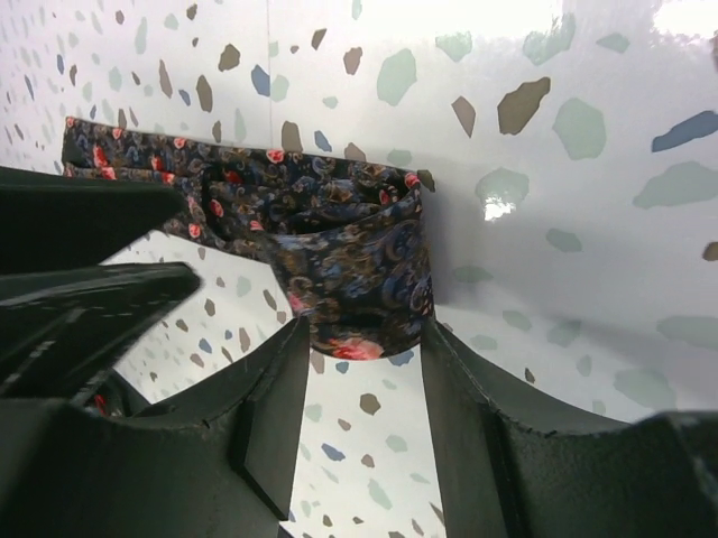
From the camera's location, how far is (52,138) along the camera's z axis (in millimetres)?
407

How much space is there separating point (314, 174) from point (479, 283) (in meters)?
0.089

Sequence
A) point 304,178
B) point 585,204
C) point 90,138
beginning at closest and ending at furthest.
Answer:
point 585,204, point 304,178, point 90,138

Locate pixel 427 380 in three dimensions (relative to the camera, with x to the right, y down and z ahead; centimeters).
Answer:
(1.8, 3.1, 13.1)

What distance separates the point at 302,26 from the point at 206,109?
8.6 cm

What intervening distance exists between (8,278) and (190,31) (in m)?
0.168

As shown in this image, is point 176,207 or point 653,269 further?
point 176,207

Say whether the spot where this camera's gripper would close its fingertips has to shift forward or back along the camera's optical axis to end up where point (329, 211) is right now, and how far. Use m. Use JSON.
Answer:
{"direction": "forward", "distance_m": 0.027}

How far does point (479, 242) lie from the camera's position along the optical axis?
165mm

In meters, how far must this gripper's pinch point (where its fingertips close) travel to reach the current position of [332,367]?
0.104

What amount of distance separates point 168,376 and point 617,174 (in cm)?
40.1

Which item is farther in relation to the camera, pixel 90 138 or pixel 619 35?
pixel 90 138

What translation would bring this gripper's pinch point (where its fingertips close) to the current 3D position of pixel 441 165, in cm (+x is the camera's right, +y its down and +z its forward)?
(2.9, -5.9, 1.5)

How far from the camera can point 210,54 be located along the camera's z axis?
22.7cm

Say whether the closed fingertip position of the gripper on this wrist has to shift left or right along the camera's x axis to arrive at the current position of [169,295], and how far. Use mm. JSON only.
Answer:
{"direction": "left", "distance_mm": 67}

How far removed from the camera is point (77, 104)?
1.141ft

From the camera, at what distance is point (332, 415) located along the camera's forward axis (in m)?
0.262

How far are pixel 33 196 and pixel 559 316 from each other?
192mm

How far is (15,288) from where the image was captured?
12.7 centimetres

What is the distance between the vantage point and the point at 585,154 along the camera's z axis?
0.133 metres

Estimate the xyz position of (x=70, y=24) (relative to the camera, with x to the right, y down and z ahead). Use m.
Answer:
(-0.214, -0.181, 0.314)

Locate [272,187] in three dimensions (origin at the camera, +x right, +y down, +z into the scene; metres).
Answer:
(-0.048, -0.044, 0.222)

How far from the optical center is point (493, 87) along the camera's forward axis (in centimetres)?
14.4

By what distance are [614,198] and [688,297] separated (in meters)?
0.036

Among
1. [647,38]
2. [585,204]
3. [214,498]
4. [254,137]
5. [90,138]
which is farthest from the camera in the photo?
[90,138]

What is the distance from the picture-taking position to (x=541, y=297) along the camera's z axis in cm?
15.7

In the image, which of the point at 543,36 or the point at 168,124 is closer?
the point at 543,36
